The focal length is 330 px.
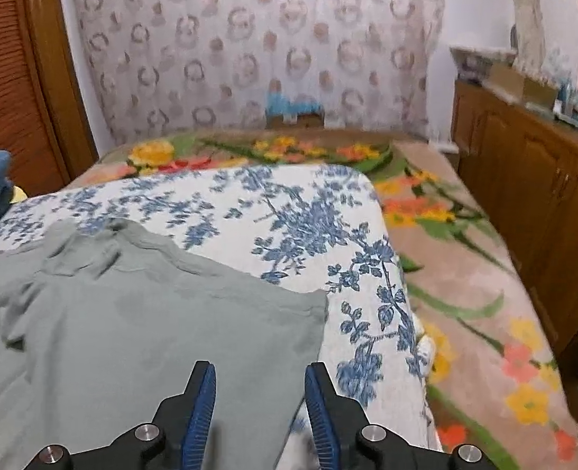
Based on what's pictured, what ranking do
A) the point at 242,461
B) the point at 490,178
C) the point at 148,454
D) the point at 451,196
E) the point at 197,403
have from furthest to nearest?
the point at 490,178
the point at 451,196
the point at 242,461
the point at 197,403
the point at 148,454

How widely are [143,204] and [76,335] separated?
0.208m

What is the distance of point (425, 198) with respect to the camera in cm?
92.7

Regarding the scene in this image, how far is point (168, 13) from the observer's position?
1.682 meters

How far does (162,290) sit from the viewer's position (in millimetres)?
251

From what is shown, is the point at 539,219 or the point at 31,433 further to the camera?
the point at 539,219

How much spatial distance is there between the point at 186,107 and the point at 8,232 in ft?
6.270

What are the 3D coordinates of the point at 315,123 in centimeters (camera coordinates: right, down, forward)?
(16.0, -63.8, 184.0)

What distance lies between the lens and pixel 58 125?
1168 mm

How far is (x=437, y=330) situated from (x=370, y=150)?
86.1 cm

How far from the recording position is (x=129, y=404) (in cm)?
16.4

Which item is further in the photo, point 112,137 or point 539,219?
point 112,137

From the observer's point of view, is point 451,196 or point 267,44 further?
point 267,44

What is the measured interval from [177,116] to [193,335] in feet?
7.151

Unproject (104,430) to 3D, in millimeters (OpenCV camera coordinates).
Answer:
(-108, 111, 149)

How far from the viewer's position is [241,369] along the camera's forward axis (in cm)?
18.8

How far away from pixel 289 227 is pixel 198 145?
3.726ft

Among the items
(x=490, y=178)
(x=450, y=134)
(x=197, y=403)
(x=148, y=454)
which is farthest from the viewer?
(x=450, y=134)

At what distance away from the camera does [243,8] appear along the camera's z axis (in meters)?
1.685

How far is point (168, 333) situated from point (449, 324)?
1.641 feet

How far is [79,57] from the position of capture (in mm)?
1778

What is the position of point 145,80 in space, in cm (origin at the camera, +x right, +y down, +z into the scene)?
(-92.1, -108.1, 194.3)

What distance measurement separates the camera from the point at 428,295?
59.8 cm
